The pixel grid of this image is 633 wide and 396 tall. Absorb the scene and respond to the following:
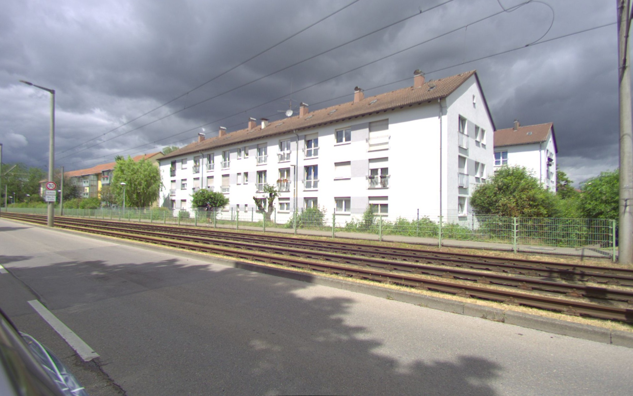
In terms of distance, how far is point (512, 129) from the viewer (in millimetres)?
49827

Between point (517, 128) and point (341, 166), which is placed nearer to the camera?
point (341, 166)

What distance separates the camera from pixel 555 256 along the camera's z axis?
10019mm

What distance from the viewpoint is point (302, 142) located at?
29.6 m

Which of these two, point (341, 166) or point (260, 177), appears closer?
point (341, 166)

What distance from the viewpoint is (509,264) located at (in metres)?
9.30

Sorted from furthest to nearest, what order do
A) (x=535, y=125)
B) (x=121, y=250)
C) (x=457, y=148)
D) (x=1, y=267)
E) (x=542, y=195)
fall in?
1. (x=535, y=125)
2. (x=457, y=148)
3. (x=542, y=195)
4. (x=121, y=250)
5. (x=1, y=267)

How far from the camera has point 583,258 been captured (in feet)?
31.5

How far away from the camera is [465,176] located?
23000 mm

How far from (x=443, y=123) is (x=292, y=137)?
13903mm

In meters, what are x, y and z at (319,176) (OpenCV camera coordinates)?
(0.68, -1.70, 28.09)

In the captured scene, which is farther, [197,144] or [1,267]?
[197,144]

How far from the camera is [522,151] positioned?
4452 cm

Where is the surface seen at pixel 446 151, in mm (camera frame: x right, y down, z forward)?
(8528, -2757, 20852)

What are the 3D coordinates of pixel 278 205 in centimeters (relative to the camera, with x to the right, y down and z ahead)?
(-325, 76, 3179)

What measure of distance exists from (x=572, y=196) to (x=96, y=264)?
20861mm

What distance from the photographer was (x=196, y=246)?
1209cm

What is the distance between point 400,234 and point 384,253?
19.7ft

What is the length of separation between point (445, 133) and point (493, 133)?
10946mm

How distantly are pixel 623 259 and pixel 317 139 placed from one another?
2207 centimetres

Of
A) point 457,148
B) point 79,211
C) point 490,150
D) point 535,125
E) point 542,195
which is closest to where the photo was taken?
point 542,195

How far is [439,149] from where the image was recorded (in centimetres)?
2116

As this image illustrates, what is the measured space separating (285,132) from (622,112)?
80.1 ft
